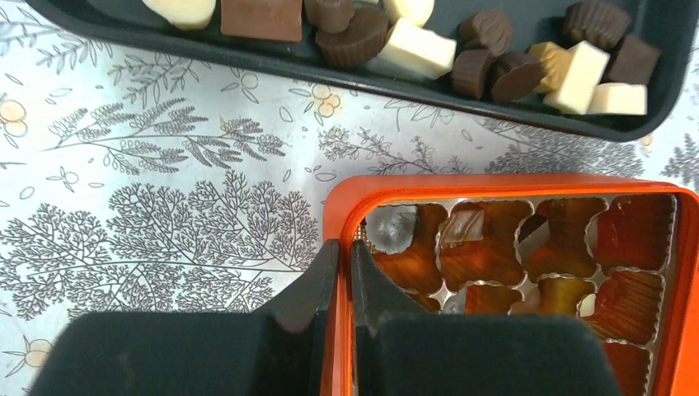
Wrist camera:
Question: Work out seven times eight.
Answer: Fifty-six

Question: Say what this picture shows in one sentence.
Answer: A dark gripper reaches over an orange box with a compartmented brown insert, near a dark tray of assorted chocolates on a surface with a botanical print.

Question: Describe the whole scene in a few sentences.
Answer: A dark tray holding white, milk and dark chocolate pieces runs along the top of the view, and an orange box with a brown compartmented insert sits at the lower right. Both rest on a pale surface printed with grey leaves, branches and small flowers. The dark fingers of a gripper come in from the bottom, over the left edge of the orange box.

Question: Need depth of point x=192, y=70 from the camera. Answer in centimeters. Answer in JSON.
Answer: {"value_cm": 17.2}

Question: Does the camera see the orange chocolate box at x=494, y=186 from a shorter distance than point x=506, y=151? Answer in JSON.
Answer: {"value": true}

